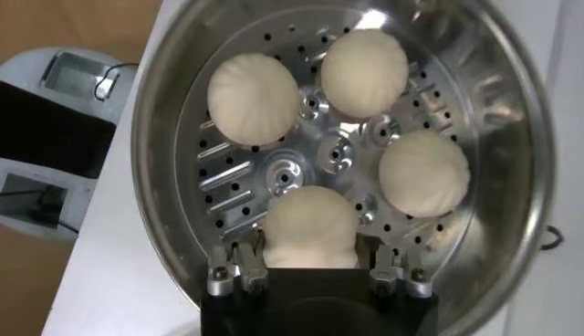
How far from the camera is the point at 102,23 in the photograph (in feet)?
3.882

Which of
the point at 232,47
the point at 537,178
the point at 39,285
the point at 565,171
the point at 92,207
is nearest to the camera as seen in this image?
the point at 537,178

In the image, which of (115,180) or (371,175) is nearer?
(371,175)

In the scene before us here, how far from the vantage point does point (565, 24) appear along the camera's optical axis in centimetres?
49.3

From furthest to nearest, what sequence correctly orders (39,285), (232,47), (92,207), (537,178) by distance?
1. (39,285)
2. (92,207)
3. (232,47)
4. (537,178)

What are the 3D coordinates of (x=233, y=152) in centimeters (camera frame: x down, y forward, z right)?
(-1.7, 25.9, -5.3)

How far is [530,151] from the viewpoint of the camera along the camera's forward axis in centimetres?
22.2

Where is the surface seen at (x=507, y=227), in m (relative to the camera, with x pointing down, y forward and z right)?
(0.041, 0.218, 0.154)

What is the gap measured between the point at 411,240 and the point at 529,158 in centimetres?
11.3

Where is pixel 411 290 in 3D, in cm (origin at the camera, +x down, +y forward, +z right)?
(5.8, 14.6, 5.6)

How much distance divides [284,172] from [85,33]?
4.375ft

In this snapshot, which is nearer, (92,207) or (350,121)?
(350,121)

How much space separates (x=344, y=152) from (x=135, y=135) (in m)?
0.169

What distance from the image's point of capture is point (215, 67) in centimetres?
25.9

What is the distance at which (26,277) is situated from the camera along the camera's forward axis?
3.384 feet

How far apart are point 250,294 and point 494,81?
243 mm

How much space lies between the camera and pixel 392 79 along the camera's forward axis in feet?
0.800

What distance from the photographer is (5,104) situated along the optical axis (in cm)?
64.1

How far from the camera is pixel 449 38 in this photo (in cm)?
26.3

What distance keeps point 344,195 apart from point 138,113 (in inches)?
6.86

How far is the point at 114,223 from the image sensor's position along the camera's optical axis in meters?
0.384

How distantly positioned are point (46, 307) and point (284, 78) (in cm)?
129.0

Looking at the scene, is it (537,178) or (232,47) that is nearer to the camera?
(537,178)
